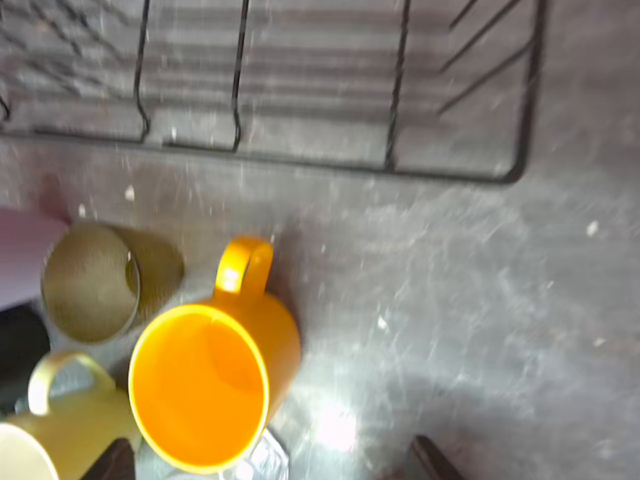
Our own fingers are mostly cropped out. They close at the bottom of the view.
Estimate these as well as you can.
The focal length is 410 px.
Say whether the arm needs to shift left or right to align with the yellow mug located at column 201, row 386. left
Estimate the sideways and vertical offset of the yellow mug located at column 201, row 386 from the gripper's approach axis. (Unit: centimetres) 4.6cm to the left, 13.3cm down
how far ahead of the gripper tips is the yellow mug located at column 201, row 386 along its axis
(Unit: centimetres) approximately 15.0cm
